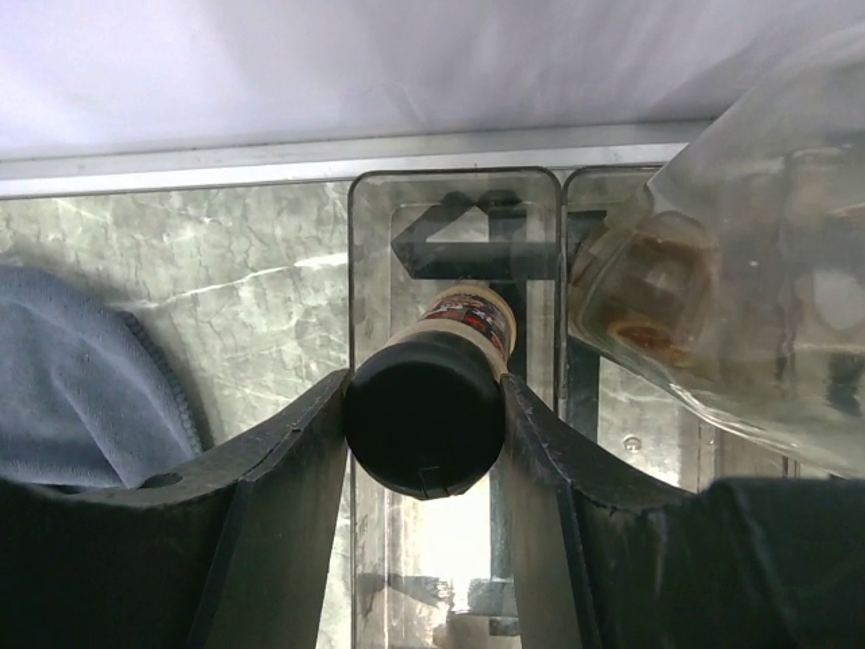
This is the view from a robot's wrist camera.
Can you tell me the distance from the gripper's fingers to the black-capped cream bottle at (430,407)?
The black-capped cream bottle at (430,407) is 2.4 cm away.
